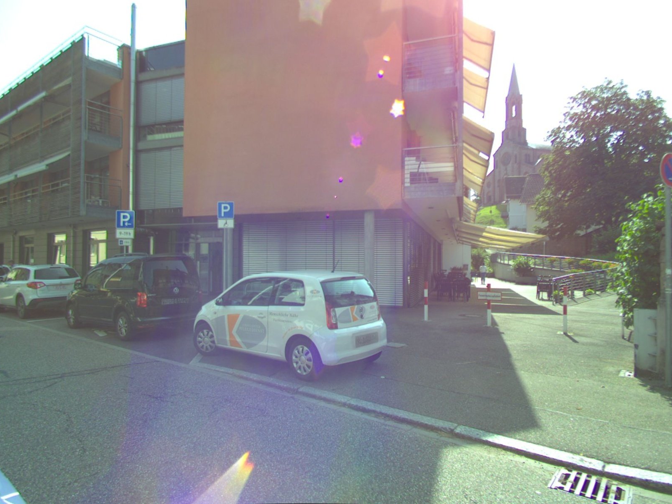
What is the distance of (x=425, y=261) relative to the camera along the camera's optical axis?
19274mm

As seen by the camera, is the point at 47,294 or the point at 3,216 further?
the point at 3,216

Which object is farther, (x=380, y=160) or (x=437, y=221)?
(x=437, y=221)

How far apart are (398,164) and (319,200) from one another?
2.48 meters

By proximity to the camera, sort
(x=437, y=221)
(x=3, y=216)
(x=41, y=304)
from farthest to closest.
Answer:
(x=3, y=216)
(x=437, y=221)
(x=41, y=304)

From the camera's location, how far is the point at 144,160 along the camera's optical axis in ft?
57.3

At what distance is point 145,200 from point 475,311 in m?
13.8

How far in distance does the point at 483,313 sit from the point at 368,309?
8.76 m

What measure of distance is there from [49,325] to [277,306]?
8.61 metres

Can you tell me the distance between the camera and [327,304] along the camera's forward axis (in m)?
5.56

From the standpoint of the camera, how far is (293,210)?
12.6m

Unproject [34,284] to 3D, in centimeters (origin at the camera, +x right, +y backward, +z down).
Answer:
(-886, -1176, 94)

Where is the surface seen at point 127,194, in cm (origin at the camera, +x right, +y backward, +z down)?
(-890, -1738, -239)

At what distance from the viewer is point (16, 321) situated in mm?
11468

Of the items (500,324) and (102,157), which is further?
(102,157)

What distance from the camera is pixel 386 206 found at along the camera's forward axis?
11863 millimetres

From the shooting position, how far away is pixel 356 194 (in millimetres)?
12086

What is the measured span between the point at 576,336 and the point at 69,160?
21.1m

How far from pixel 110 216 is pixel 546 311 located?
16999mm

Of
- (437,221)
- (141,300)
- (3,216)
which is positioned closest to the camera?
(141,300)

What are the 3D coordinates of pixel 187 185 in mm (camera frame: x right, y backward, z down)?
(-5005, -13781, -2181)

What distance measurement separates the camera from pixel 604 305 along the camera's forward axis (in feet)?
54.4

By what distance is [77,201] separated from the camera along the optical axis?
16.1 m
